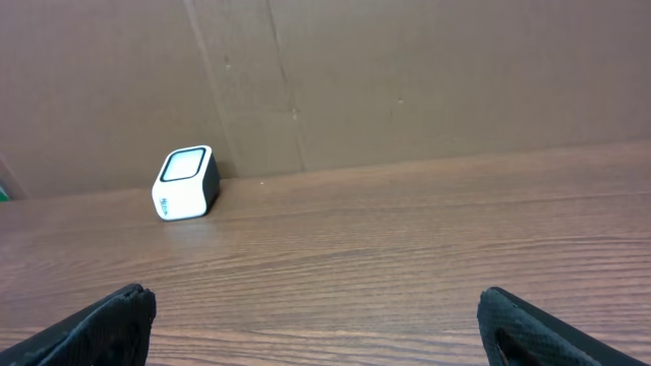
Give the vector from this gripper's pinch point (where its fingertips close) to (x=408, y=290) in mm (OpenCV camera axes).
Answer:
(87, 75, 237)

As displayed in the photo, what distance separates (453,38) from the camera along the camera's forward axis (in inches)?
19.90

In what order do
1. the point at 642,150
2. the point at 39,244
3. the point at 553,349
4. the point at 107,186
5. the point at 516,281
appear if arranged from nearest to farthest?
the point at 553,349 → the point at 516,281 → the point at 642,150 → the point at 39,244 → the point at 107,186

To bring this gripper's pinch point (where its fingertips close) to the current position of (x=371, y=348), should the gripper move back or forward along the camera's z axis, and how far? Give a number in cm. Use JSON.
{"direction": "forward", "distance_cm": 18.7}

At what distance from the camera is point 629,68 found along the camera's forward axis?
1.587 feet

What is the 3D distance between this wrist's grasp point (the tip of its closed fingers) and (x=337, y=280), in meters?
0.28

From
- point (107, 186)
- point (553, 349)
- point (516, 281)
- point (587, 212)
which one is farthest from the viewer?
point (107, 186)

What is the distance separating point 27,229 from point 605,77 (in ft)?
3.45

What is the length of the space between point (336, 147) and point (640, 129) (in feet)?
1.61

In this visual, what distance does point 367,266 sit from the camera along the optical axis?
0.37 meters

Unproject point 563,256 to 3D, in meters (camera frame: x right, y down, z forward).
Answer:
(0.245, 0.077, 0.334)

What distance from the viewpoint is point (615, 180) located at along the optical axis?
437 mm

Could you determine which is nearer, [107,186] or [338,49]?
[338,49]

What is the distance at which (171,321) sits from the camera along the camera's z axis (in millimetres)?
351

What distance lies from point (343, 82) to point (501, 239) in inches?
13.72

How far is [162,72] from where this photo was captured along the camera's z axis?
618 mm

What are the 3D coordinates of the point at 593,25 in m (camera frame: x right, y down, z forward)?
(0.387, -0.223, 0.467)

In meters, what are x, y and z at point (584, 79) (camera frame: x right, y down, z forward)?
(0.401, -0.156, 0.500)

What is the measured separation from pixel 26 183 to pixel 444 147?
0.99 m

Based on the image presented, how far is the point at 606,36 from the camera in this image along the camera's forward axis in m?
0.47

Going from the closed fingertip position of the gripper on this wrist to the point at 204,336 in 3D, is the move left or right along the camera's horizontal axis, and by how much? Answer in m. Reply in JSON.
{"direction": "left", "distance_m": 0.117}

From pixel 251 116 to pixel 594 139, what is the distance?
59.1cm

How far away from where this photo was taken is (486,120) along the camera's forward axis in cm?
55.3

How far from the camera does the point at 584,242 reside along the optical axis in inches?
13.60

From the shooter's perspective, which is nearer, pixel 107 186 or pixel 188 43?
pixel 188 43

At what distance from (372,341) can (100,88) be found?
2.291ft

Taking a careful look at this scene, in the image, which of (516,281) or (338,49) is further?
(338,49)
